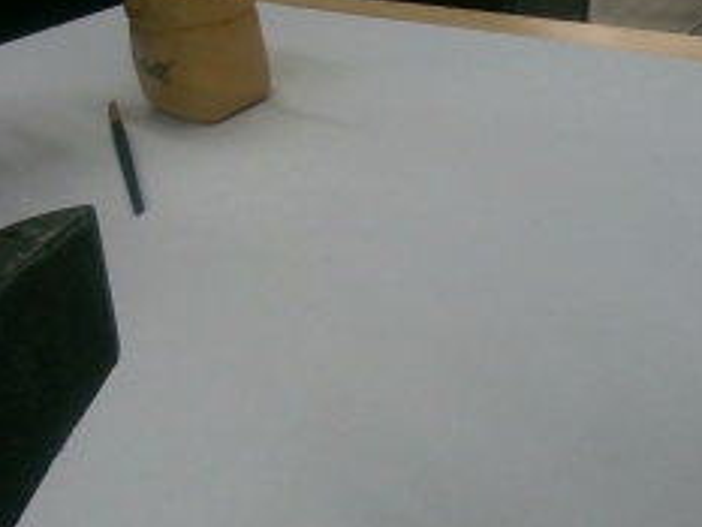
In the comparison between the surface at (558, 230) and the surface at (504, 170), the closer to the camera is the surface at (558, 230).
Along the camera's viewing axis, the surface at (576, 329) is 8.5 inches out.
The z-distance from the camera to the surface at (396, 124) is 14.2 inches.
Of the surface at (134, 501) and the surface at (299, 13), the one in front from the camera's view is the surface at (134, 501).
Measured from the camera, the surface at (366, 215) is 11.5 inches away.
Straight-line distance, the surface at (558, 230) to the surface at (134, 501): 7.1 inches.
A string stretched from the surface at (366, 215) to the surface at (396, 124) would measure 3.6 inches.
